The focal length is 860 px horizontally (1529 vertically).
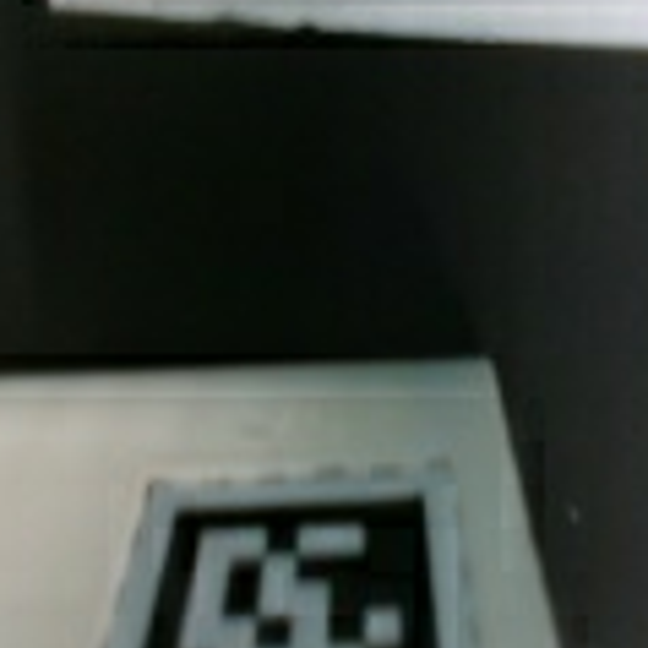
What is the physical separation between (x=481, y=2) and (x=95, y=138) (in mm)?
38

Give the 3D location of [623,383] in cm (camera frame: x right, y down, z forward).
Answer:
(3.1, 0.4, 8.8)

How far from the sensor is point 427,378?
85mm

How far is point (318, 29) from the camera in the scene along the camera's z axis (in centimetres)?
8.0

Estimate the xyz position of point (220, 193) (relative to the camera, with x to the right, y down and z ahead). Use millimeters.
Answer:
(-10, -7, 84)

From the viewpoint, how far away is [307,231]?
0.275 feet

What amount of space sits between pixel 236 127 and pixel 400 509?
2.7 centimetres

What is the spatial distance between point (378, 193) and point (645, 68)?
0.085ft

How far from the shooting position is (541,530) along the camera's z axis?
9.2cm

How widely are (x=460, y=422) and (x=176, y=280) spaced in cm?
2.9

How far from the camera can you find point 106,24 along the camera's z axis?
0.083 metres

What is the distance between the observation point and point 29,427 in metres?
0.083

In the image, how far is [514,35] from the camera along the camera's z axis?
7.9 centimetres

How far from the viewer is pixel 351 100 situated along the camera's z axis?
8.1 centimetres

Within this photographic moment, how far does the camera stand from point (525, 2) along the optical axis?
78 mm

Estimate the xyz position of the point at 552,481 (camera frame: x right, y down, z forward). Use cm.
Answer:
(2.5, 1.0, 9.1)
